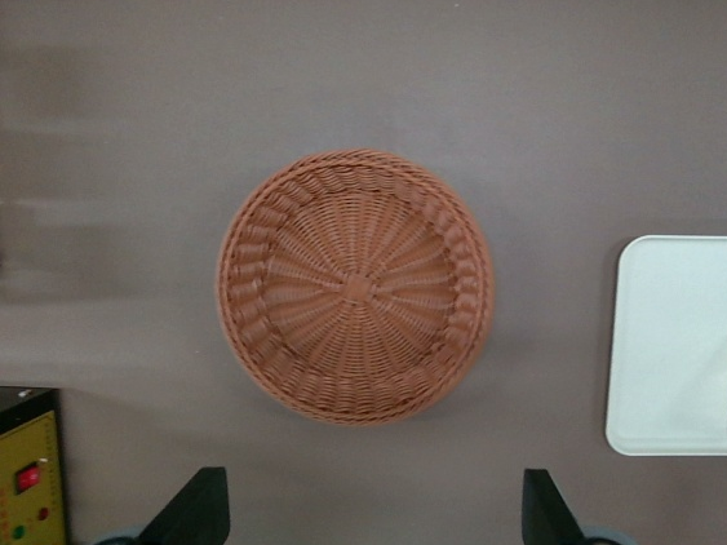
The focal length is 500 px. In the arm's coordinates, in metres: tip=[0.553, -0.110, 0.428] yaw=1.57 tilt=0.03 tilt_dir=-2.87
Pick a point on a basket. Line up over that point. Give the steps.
Basket: pixel (357, 277)
Going straight down, the gripper lands at: (407, 312)
Gap right in the picture: about -0.057 m
Gap up in the picture: about 0.041 m
Picture right, in the arm's axes = (cos(yaw), sin(yaw)) = (cos(1.57), sin(1.57)) = (0.001, 1.000)
Picture up, in the arm's axes = (-sin(yaw), cos(yaw)) = (-1.000, 0.001)
Move = gap right * picture right + gap up * picture up = -0.057 * (0.001, 1.000) + 0.041 * (-1.000, 0.001) = (-0.041, -0.057) m
New position = tip + move = (0.553, -0.110) + (-0.041, -0.057) = (0.512, -0.167) m
Distance to move = sqrt((-0.041)^2 + (-0.057)^2) = 0.070 m
Lined up already (within 0.02 m)? 0.070 >= 0.02, so no
